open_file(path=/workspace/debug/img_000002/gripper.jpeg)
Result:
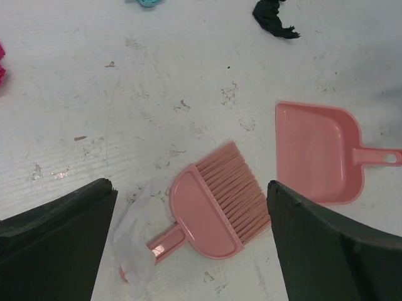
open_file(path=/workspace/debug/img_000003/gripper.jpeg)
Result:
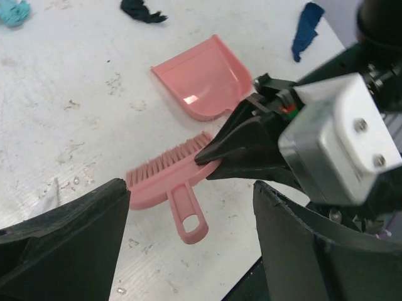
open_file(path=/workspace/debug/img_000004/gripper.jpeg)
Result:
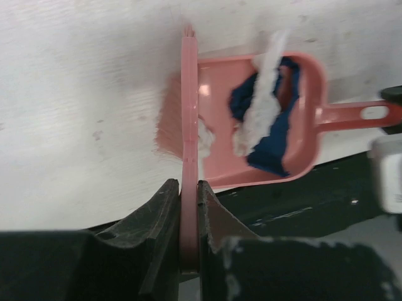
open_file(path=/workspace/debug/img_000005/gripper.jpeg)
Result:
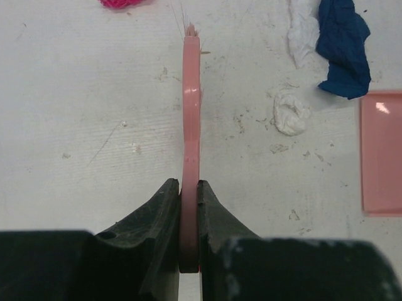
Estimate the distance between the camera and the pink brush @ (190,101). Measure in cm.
Maybe 13.9cm.
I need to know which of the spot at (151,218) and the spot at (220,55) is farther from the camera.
The spot at (220,55) is further.
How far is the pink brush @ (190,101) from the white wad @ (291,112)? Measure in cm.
20.3cm
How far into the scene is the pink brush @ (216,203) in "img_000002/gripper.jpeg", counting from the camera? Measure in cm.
33.0cm or so.
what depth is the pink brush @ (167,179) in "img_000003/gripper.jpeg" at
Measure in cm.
26.7cm from the camera.
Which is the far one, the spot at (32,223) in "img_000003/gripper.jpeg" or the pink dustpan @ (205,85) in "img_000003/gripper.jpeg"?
My answer is the pink dustpan @ (205,85) in "img_000003/gripper.jpeg".
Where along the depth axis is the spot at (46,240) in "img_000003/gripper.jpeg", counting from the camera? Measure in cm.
7.2cm, roughly.
